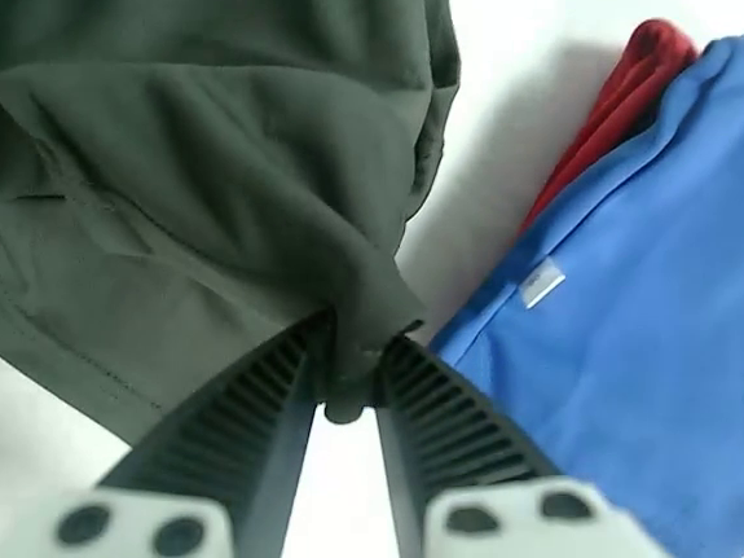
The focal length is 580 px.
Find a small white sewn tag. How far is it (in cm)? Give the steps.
Location: (545, 276)
Opposite edges: (521, 298), (556, 268)
Apparent span = √((556 − 521)² + (298 − 268)²) = 46 px
Real span ≈ 1.3 cm
Distance = focal length × real span / apparent span = 580 × 1.3 / 46 = 16.4 cm
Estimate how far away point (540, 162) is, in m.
0.213
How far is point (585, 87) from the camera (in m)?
0.211
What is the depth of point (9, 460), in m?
0.210
